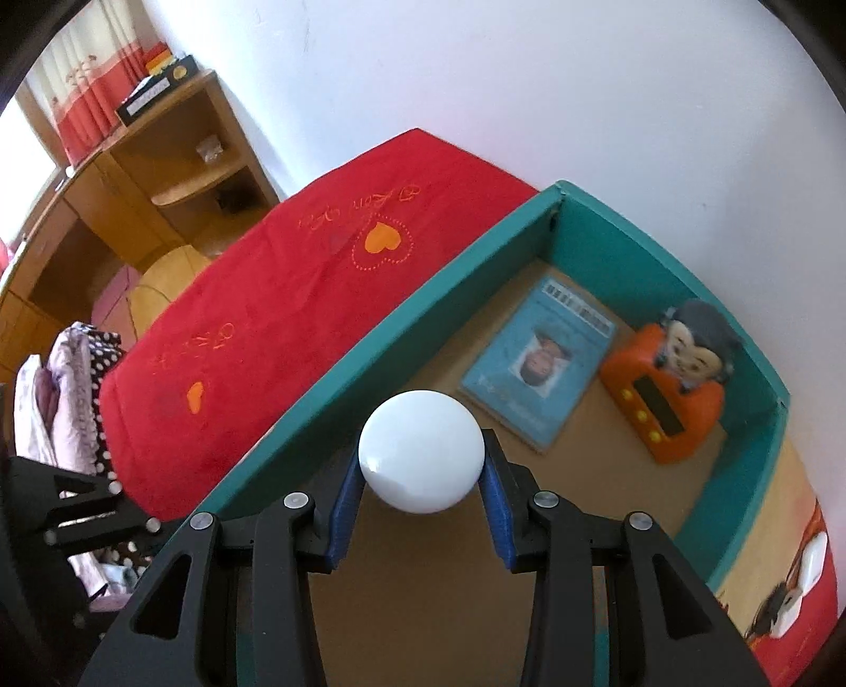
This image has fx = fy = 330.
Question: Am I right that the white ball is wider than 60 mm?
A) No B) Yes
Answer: A

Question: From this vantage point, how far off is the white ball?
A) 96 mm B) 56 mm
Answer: A

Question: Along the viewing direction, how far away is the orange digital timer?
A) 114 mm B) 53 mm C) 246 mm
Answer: A

